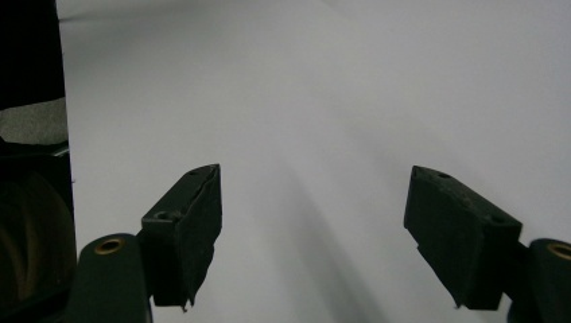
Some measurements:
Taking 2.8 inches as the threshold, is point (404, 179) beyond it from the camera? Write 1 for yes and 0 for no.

1

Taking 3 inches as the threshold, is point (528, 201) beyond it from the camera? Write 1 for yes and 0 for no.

1

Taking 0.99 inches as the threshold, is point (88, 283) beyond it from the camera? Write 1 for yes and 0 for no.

1

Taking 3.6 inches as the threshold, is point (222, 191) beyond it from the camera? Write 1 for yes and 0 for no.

1

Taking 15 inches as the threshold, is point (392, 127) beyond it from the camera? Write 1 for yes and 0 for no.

0

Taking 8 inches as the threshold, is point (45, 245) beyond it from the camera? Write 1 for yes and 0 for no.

1

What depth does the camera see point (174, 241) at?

About 2.7 inches

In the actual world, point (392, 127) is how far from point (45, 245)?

About 14.0 inches

